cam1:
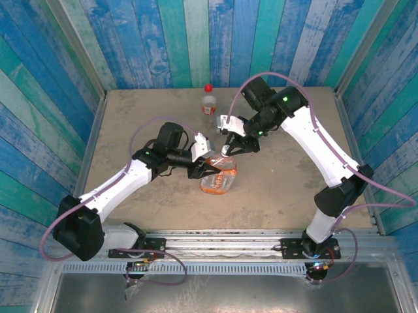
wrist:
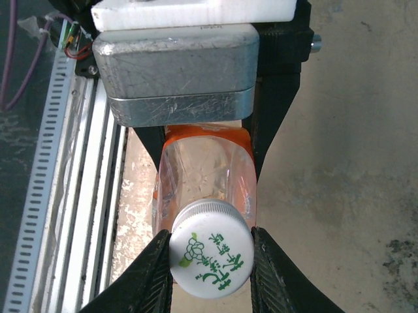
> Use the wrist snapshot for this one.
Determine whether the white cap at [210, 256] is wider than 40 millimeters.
no
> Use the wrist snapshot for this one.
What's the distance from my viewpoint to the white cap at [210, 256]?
84 millimeters
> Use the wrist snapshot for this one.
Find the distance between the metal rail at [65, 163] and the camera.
405 millimeters
